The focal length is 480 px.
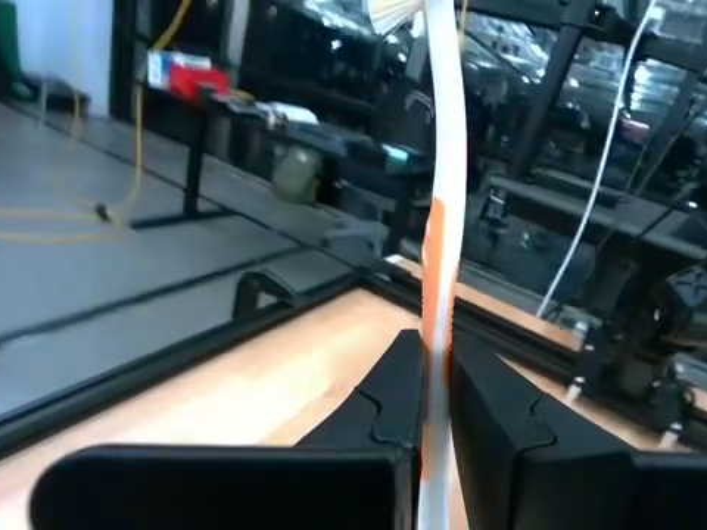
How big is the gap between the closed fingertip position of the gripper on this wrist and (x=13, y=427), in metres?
0.321

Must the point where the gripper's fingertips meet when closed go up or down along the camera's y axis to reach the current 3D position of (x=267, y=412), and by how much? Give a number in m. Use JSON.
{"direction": "down", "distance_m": 0.105}

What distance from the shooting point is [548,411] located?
0.216 feet

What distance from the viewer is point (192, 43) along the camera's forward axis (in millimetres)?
4278

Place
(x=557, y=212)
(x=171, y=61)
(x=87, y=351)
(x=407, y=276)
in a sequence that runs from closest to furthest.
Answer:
(x=407, y=276) → (x=557, y=212) → (x=87, y=351) → (x=171, y=61)

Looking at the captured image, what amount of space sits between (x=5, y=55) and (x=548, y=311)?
5064 millimetres

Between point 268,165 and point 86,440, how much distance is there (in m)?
3.956

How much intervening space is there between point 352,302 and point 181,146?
4458 millimetres

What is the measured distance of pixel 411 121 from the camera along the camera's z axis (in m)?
3.007

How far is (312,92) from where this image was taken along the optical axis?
3.856m

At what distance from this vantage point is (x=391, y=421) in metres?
0.064

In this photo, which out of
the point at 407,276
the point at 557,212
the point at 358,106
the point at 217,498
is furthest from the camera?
the point at 358,106

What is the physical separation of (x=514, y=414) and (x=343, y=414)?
24 millimetres

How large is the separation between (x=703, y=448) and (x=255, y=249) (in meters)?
2.616

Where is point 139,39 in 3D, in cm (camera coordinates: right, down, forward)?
(-195.0, -206.6, 448.9)

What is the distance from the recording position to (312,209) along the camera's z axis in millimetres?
3919

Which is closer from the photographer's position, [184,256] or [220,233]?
[184,256]

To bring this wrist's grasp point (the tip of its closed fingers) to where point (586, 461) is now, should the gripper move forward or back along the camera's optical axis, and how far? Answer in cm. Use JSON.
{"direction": "back", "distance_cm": 6.7}

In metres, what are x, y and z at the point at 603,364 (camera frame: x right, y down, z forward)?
(0.303, 0.120, 0.553)

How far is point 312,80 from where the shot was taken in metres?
3.911

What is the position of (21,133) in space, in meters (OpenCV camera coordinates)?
(-2.525, -1.005, 3.799)

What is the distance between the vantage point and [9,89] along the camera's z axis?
4.322 m

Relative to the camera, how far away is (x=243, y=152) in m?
4.265

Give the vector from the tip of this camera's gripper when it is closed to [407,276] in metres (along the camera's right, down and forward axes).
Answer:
(0.064, -0.004, 0.604)

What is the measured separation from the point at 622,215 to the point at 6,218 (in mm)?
2785

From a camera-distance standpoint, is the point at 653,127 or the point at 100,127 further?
the point at 100,127

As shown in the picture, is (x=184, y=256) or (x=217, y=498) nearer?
(x=217, y=498)
